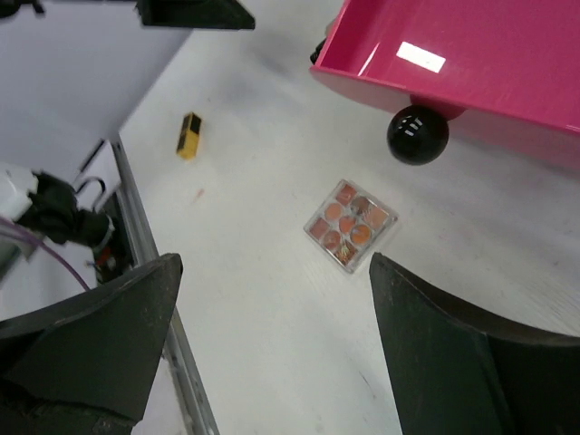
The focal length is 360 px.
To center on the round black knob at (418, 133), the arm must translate right.
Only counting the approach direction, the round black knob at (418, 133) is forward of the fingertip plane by 63 mm.
